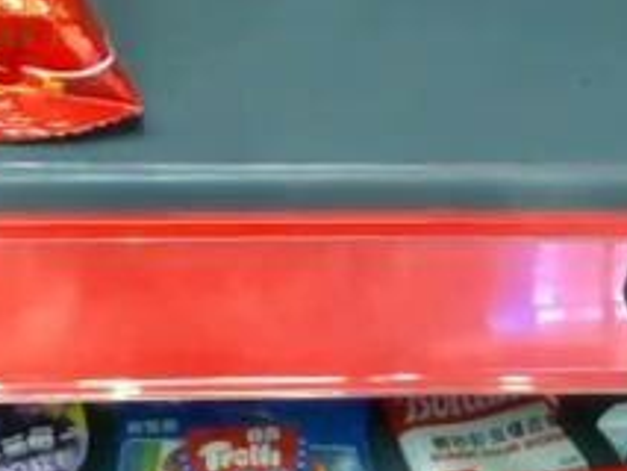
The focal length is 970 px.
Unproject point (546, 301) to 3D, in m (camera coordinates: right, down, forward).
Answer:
(0.061, 0.018, 0.265)

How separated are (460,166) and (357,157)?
26 mm

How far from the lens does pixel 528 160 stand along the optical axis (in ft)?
0.822

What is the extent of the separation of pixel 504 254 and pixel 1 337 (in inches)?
5.29

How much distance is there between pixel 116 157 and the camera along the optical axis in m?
0.238

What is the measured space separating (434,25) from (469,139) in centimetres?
5.0

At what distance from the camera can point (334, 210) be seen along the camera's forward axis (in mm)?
245

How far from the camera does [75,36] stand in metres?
0.238

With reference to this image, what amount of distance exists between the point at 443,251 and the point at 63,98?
0.344 ft

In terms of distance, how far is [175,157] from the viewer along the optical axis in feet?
0.787

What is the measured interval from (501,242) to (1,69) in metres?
0.135

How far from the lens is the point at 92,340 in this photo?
25.4 cm

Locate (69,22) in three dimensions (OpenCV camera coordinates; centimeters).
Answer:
(-6.1, -5.3, 23.7)

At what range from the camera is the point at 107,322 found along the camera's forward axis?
0.827 ft

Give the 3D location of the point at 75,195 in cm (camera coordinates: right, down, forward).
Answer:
(-6.0, -1.0, 23.5)

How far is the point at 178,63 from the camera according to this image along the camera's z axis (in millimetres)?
267

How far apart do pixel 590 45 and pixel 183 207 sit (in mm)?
128

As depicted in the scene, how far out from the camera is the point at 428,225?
9.84 inches
